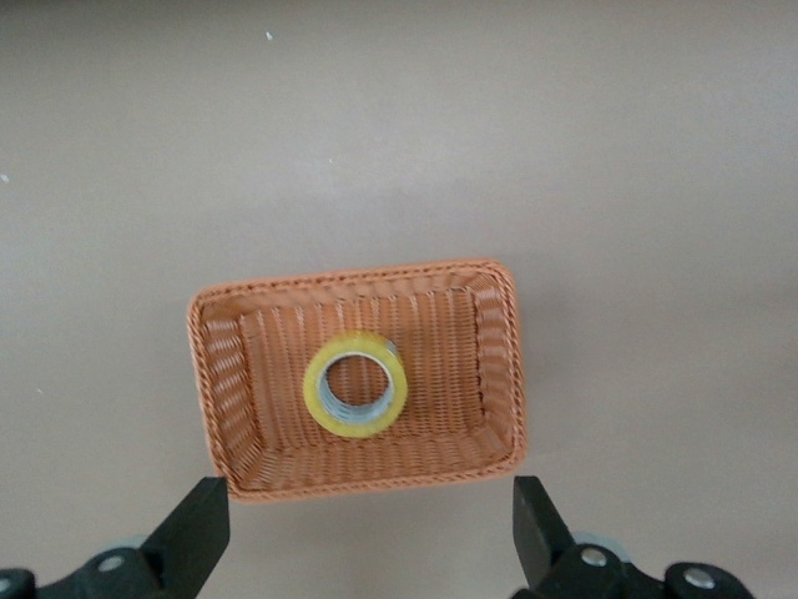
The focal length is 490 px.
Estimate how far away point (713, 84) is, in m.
0.546
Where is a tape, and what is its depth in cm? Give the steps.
Location: (342, 418)
Endpoints: (355, 331), (355, 437)
Size in the image = 437 - 331 = 106 px
Real size ≈ 11.6 cm
Depth = focal length × real size / size in the image = 490 × 11.6 / 106 = 53.6 cm
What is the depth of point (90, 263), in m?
0.551
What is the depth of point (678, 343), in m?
0.580
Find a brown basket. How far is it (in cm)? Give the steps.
Location: (447, 312)
Endpoints: (201, 396), (521, 364)
Size in the image = √((521 - 201)² + (396 - 364)²) = 322 px
Real size ≈ 34.1 cm
Depth = focal length × real size / size in the image = 490 × 34.1 / 322 = 51.9 cm
